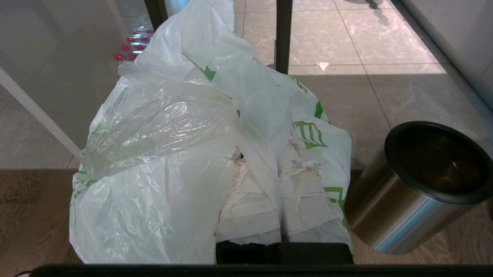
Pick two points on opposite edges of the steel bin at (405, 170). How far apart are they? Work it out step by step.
Physical span: about 22.4 cm
Edges: (385, 140), (444, 227)
Span in pixels = sqrt((444 - 385)^2 + (227 - 140)^2) = 105 px
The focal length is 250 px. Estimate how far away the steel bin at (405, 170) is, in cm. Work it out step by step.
Distance = focal length * physical span / span in pixels = 250 * 22.4 / 105 = 53.3 cm
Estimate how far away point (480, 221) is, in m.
0.76
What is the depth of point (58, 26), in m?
0.75
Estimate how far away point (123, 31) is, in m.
1.09
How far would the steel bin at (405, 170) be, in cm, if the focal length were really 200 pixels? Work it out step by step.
Distance = focal length * physical span / span in pixels = 200 * 22.4 / 105 = 42.7 cm
